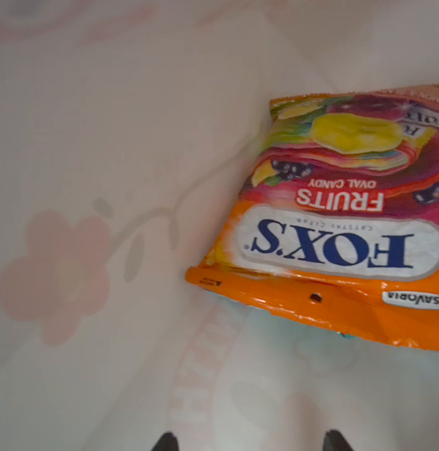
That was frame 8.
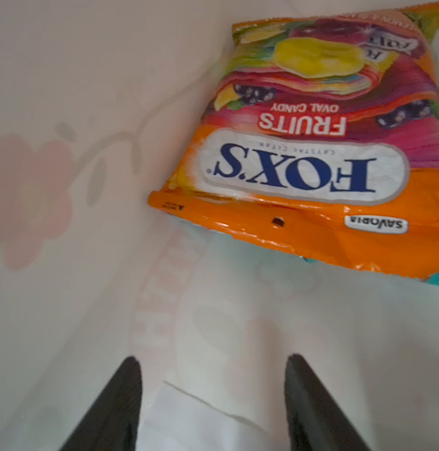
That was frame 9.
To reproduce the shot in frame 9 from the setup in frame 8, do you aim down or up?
down
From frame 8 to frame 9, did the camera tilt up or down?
down
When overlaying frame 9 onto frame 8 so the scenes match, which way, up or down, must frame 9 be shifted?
down
